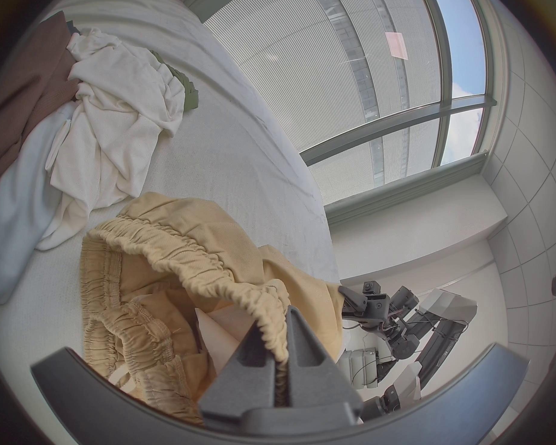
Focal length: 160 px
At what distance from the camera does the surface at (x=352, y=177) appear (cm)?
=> 158.5 centimetres.
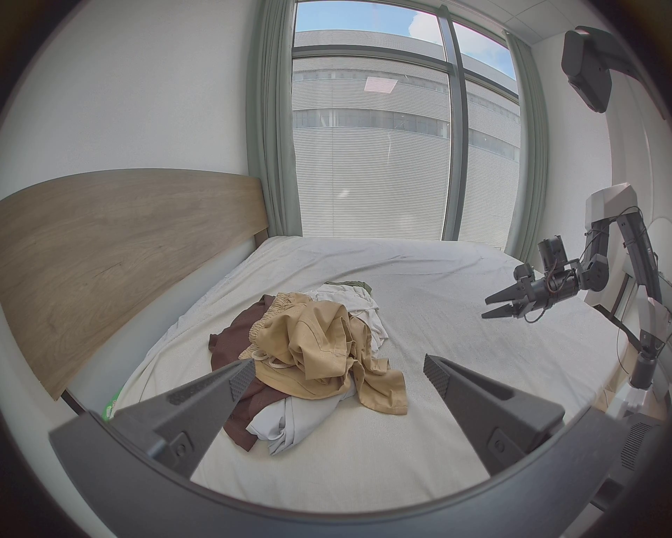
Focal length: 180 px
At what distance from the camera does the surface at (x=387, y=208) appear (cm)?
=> 146.3 centimetres.
